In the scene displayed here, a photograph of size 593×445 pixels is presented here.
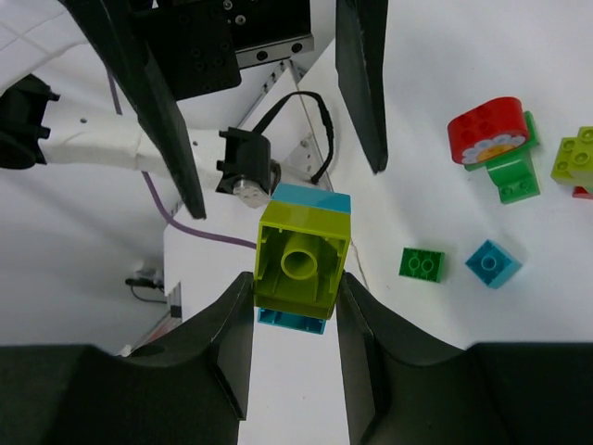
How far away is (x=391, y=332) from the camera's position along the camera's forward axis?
85mm

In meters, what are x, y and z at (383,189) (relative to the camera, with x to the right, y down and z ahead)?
(0.103, -0.048, 0.469)

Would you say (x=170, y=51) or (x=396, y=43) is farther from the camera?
(x=396, y=43)

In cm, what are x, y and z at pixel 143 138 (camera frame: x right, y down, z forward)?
(-18.6, -10.3, 42.1)

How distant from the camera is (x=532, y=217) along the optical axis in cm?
32.5

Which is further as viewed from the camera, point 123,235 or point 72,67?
point 123,235

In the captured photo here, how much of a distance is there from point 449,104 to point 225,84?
1.022 feet

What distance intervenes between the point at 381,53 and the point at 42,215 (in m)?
1.083

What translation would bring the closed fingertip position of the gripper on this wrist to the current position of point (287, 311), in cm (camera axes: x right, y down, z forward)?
(-0.3, 1.1, -0.7)

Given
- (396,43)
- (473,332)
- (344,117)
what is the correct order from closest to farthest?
(473,332)
(396,43)
(344,117)

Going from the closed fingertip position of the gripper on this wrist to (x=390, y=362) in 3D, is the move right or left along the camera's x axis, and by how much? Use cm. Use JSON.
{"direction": "right", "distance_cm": 1.8}

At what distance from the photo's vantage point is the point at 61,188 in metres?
0.913

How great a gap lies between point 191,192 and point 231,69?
0.077 m

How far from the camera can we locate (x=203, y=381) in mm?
67

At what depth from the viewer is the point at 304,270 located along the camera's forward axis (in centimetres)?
13.6

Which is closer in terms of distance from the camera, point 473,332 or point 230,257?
point 473,332

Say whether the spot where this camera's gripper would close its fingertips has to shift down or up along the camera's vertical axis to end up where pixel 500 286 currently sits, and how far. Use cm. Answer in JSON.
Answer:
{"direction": "down", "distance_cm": 3.2}

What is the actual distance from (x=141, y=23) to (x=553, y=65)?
0.361 meters

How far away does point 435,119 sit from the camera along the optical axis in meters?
0.431

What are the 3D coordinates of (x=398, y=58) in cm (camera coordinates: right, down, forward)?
(13.2, -23.2, 49.9)

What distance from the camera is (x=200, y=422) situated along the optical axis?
0.066 metres

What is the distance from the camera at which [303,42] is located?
0.653 ft

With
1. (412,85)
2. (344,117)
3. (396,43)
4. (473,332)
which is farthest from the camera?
(344,117)

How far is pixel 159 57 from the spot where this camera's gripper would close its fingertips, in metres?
0.129

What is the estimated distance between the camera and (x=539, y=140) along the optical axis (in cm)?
33.4

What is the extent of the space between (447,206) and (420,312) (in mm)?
118

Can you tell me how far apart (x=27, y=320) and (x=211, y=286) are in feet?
3.112
